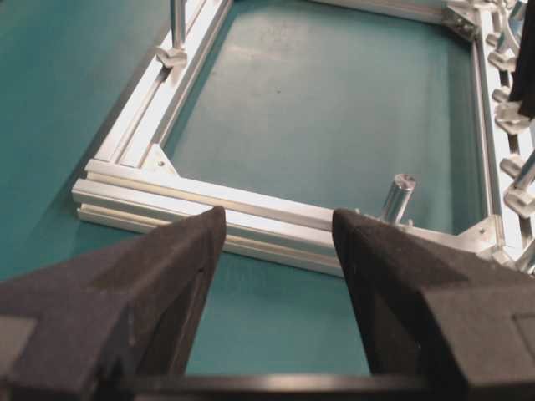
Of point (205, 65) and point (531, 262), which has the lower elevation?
point (205, 65)
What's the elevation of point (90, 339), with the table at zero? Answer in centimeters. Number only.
23.7
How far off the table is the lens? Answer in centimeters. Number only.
29.3
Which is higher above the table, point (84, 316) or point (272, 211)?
point (84, 316)
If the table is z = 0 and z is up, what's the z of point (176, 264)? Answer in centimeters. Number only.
21.9
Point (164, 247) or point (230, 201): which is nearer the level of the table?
point (230, 201)
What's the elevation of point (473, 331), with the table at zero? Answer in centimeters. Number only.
23.9
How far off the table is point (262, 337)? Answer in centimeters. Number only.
0.0
